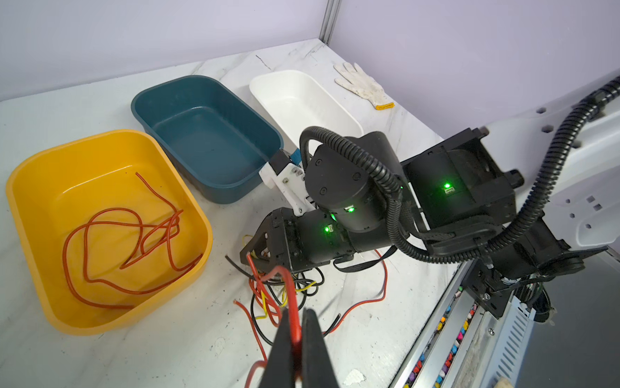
### What depth does the camera see the spot at pixel (315, 107) at?
(A) 191 in
(B) 22 in
(C) 46 in
(D) 93 in
(B) 22 in

### Taking depth into account, what's the distance between the spot at pixel (229, 183) and the spot at pixel (511, 328)?
(A) 44 in
(B) 10 in
(C) 21 in
(C) 21 in

### what depth is the spot at pixel (181, 377) at
(A) 10 in
(B) 6 in
(A) 10 in

### How far from the spot at pixel (181, 377) is the spot at pixel (426, 40)?
(A) 10 in
(B) 60 in
(C) 19 in
(D) 33 in
(D) 33 in

### nearer the camera? the spot at pixel (426, 40) or the spot at pixel (229, 183)
(A) the spot at pixel (426, 40)
(B) the spot at pixel (229, 183)
(B) the spot at pixel (229, 183)

### Which one is closer to the lens, the spot at pixel (511, 328) or the spot at pixel (146, 358), in this image?
(A) the spot at pixel (511, 328)
(B) the spot at pixel (146, 358)
(B) the spot at pixel (146, 358)

### From the camera's point of view, is the spot at pixel (397, 118) more than 60 in away?
(A) No
(B) Yes
(A) No

### How far do you reckon the spot at pixel (397, 118) is from the spot at pixel (315, 107)?
(A) 5 in
(B) 21 in
(C) 10 in
(C) 10 in

